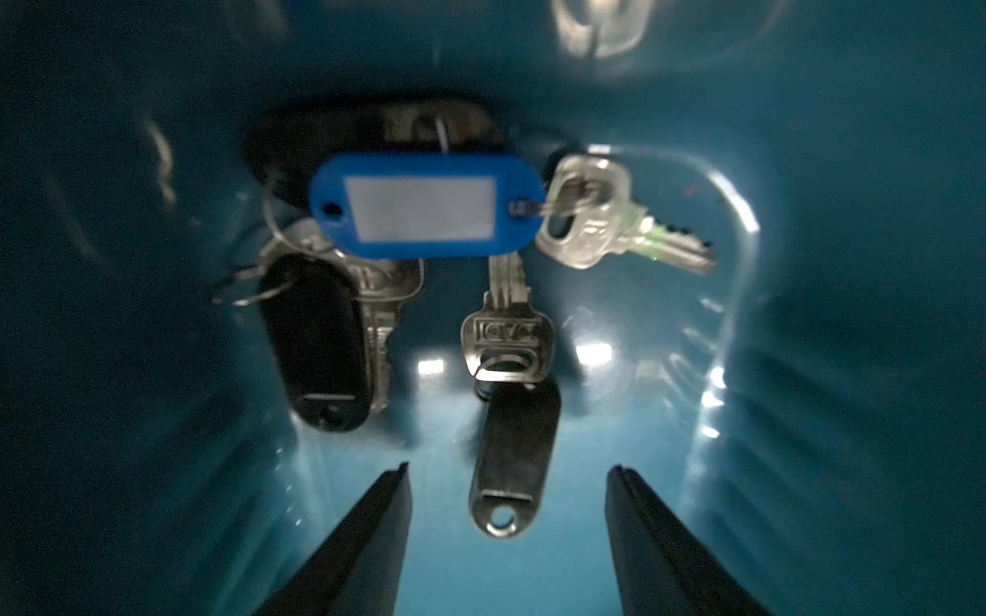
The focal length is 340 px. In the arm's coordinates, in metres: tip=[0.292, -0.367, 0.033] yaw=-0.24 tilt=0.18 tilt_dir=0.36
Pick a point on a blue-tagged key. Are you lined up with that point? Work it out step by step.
Blue-tagged key: pixel (395, 206)
Spot straight below the gripper: (498, 484)
Error right in the image ≈ -0.020 m
Error up in the image ≈ 0.073 m
Image right, in the arm's axes = (cos(yaw), sin(yaw)) = (cos(-0.24), sin(-0.24)) = (0.971, -0.238)
Image up, in the arm's axes = (-sin(yaw), cos(yaw)) = (0.238, 0.971)
Move = error right * image right + error up * image up = -0.020 * (0.971, -0.238) + 0.073 * (0.238, 0.971) = (-0.002, 0.076) m
Target = tip + move = (0.292, -0.367) + (-0.002, 0.076) = (0.290, -0.291) m
Length of the move = sqrt((-0.002)^2 + 0.076^2) = 0.076 m
Lined up (within 0.02 m)? 0.076 >= 0.02, so no
